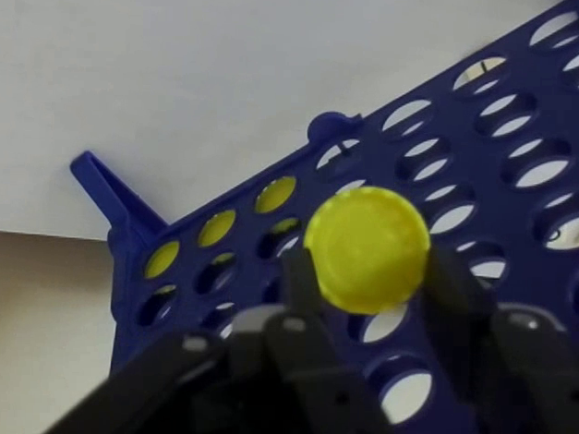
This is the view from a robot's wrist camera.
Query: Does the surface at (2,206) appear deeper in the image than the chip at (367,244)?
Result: yes
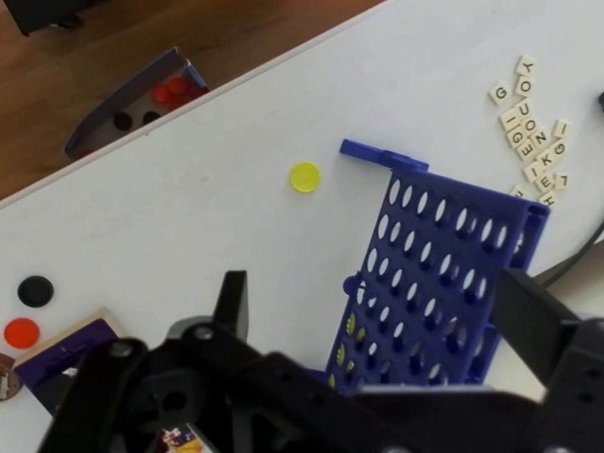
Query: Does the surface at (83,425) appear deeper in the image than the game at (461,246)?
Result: no
